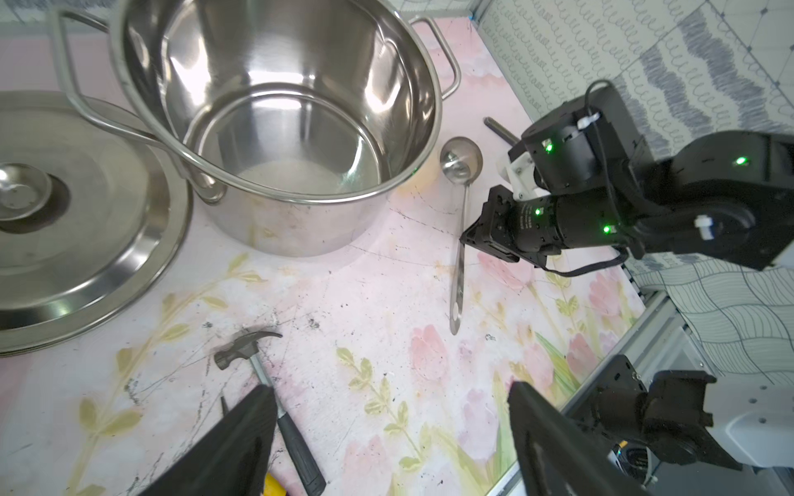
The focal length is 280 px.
Prompt: For alignment with the round steel lid, would you move the gripper left or right?
Response: left

Prompt: What advance is still needed to bring the fingertips level with the round steel lid in millimetres? A rough figure will do. Just the number.
Response: 218

